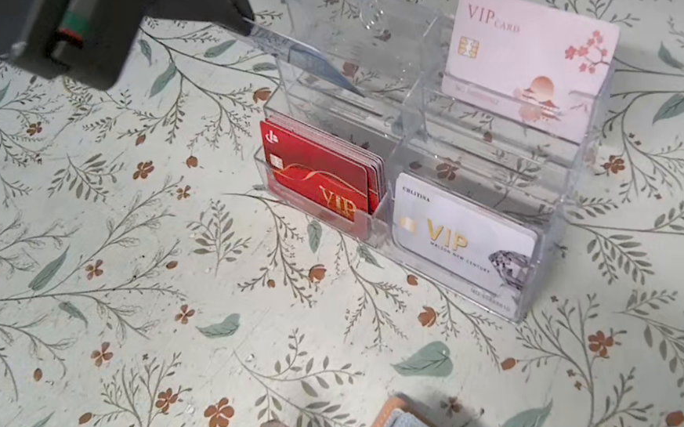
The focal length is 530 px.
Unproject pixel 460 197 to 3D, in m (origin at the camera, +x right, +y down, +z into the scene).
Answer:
(0.066, -0.008, 0.282)

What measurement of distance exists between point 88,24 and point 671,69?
363mm

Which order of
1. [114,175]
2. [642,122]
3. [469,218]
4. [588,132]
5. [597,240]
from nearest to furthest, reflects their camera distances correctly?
[588,132], [469,218], [597,240], [642,122], [114,175]

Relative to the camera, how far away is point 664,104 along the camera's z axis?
0.333m

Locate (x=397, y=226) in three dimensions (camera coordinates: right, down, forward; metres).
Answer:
(0.035, 0.007, 0.319)

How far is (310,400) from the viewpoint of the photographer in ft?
0.999

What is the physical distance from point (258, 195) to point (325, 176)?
7.3 cm

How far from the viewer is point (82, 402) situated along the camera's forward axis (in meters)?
0.344

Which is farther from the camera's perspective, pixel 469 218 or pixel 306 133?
pixel 306 133

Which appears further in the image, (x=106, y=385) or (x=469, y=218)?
(x=106, y=385)

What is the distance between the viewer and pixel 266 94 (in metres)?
0.439

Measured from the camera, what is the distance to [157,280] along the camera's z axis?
375mm

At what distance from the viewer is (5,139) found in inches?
19.43

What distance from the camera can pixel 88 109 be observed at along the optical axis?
0.486 metres

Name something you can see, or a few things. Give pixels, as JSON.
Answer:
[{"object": "clear box", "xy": [580, 146]}, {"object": "blue card", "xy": [310, 63]}]

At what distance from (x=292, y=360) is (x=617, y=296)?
192 mm

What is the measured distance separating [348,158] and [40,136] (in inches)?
12.13

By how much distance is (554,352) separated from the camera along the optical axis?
10.93 inches
